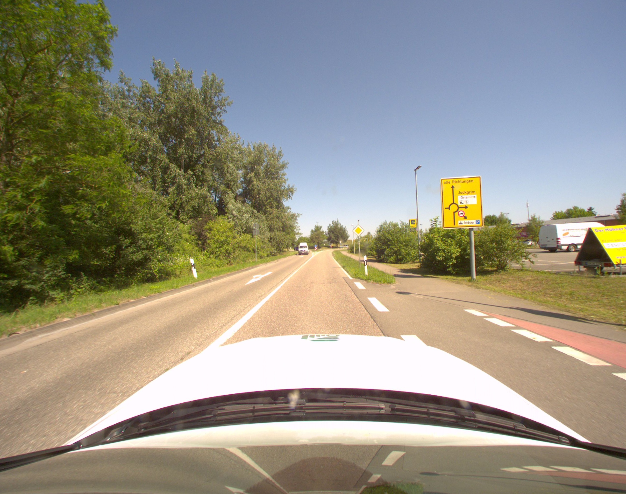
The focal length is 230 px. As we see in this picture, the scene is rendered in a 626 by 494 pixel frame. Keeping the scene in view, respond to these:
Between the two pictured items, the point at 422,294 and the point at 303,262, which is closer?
the point at 422,294

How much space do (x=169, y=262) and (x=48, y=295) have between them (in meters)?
4.10

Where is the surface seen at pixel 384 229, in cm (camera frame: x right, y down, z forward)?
(687, -164, 2383)

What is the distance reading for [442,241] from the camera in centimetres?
1242

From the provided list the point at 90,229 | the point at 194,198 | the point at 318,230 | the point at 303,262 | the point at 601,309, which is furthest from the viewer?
the point at 318,230

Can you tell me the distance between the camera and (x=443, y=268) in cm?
1352

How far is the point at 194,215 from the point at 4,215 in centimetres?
2397

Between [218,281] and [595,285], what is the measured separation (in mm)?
13612

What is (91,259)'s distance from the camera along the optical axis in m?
8.84

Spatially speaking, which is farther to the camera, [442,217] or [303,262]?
[303,262]

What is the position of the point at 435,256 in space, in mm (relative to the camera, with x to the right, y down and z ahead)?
(6325, 573, 12572)

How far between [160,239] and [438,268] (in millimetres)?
14532

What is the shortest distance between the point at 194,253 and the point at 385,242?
18.8m

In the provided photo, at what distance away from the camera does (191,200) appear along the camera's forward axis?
1249 inches

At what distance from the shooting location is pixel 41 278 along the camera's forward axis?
7188 mm

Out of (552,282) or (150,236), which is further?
(150,236)

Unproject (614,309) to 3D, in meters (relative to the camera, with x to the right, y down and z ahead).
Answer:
(6.88, 1.46, 5.43)

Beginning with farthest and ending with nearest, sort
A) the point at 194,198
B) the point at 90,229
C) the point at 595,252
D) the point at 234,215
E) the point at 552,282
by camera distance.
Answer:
the point at 234,215
the point at 194,198
the point at 595,252
the point at 90,229
the point at 552,282

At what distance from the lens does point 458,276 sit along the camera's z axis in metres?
11.8

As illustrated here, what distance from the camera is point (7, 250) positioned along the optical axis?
19.8 ft

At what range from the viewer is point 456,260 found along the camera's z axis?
41.5ft

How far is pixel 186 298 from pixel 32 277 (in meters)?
4.89

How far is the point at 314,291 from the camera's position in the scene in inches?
313
